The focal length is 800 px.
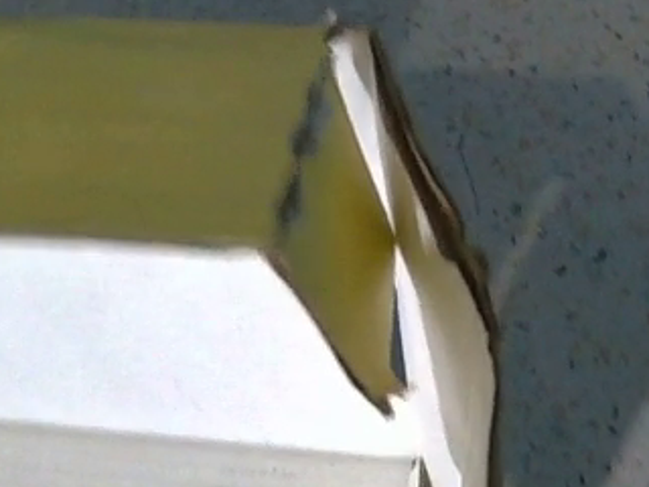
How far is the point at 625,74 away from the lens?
236 millimetres

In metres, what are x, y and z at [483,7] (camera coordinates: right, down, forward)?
(0.053, -0.078, 0.258)

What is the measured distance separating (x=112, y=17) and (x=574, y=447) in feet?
0.660

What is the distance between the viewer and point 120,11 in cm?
27.7

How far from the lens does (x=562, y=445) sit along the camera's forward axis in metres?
0.184

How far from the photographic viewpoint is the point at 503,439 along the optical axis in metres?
0.188

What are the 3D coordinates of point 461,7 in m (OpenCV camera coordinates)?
(0.045, -0.078, 0.259)

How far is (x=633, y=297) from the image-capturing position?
0.200 m

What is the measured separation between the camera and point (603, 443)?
183 millimetres

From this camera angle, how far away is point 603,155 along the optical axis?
223 mm

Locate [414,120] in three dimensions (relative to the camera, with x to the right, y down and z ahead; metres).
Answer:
(0.027, -0.037, 0.238)

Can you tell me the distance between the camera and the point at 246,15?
26.9 cm

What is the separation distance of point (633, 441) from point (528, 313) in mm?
42

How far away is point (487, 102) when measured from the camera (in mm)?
238

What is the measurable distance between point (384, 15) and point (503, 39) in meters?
0.040
